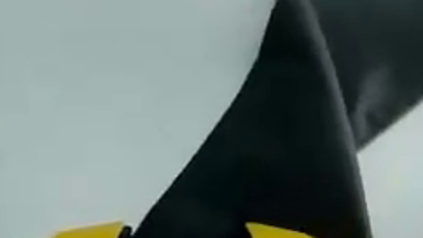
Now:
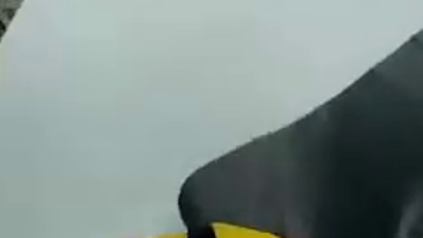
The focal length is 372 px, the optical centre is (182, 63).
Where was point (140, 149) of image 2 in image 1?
[53, 19]
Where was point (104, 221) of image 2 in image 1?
[6, 98]
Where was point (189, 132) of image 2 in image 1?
[109, 0]
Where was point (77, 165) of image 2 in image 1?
out of view
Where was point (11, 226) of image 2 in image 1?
out of view
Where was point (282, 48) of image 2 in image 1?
out of view
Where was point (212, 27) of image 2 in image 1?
out of view
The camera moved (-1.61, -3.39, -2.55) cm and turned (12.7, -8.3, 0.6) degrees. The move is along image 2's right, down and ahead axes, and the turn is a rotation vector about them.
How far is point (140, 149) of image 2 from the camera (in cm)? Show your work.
Match in image 1: (53, 19)
Lens distortion: too large to triangulate
Depth by eye ≈ 23.4 cm
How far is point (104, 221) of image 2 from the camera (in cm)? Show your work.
Match in image 1: (6, 98)
Lens distortion: too large to triangulate
Depth by eye ≈ 19.3 cm
